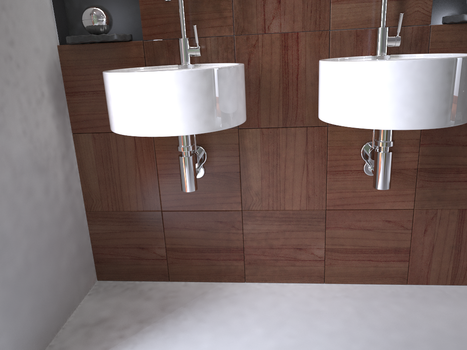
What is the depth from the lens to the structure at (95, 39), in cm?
141.0
